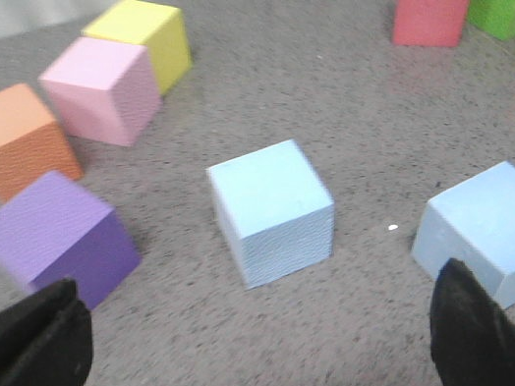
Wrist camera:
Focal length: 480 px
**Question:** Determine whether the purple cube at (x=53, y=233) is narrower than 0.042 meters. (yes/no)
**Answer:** no

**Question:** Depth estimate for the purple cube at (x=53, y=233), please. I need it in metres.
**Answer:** 0.277 meters

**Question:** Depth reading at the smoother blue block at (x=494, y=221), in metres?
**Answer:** 0.264 meters

